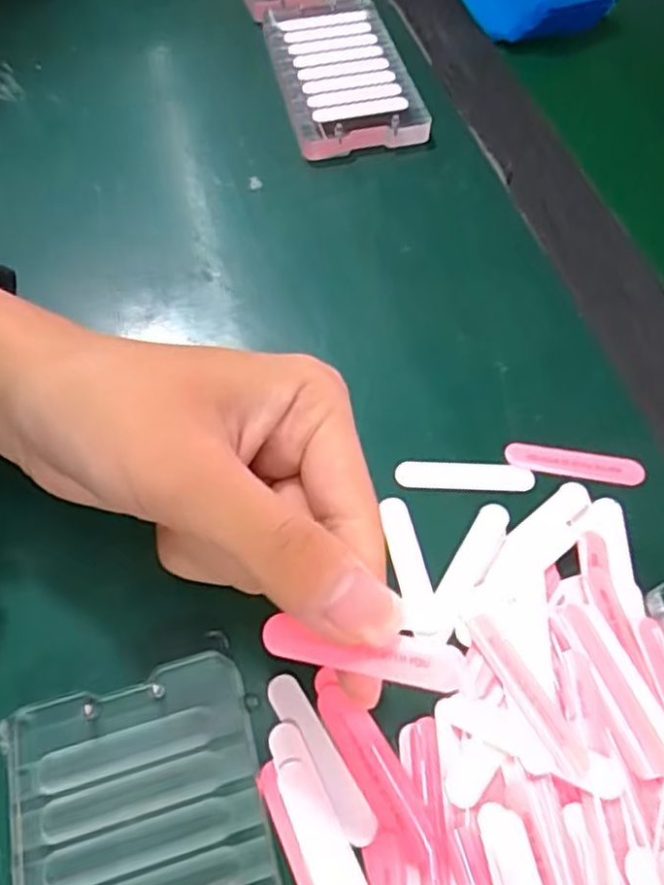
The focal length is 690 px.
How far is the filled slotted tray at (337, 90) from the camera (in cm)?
38.3
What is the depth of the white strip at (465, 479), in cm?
25.8
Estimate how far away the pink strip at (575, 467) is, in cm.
26.1
